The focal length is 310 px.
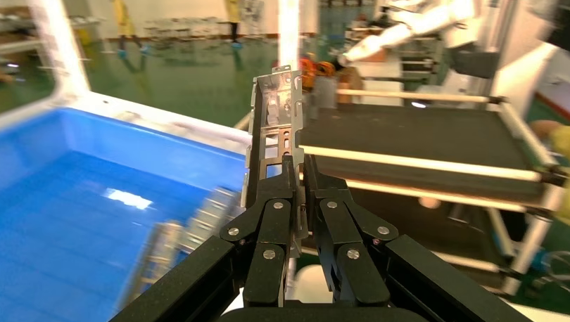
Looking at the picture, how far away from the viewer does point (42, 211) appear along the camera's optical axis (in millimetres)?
353

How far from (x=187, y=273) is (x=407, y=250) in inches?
2.61

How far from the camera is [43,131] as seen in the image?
0.428 m

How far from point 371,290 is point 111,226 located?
1.172 feet

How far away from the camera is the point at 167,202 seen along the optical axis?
15.82 inches

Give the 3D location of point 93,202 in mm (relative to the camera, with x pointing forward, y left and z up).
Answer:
(377, 239, -53)

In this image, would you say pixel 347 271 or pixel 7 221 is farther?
pixel 7 221

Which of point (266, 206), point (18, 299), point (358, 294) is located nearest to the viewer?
point (358, 294)

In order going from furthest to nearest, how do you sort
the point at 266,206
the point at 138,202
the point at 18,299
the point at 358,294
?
the point at 138,202
the point at 18,299
the point at 266,206
the point at 358,294

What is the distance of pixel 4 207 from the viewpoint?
0.349m

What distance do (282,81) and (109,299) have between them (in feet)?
0.840

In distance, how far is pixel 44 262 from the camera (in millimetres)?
301

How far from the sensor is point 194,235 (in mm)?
341

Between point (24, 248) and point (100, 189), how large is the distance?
0.106 m

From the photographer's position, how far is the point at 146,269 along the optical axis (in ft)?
0.995

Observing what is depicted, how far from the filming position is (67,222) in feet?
1.132

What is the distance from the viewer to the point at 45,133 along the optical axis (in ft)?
1.414

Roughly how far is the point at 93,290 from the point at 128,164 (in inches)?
8.72

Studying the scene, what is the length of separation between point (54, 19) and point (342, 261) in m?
0.672

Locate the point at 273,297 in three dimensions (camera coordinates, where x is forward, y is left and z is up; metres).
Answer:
(0.077, 0.003, -0.035)

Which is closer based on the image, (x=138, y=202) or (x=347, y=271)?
(x=347, y=271)

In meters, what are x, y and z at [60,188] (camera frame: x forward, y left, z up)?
(0.388, 0.290, -0.036)

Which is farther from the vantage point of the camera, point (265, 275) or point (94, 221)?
point (94, 221)
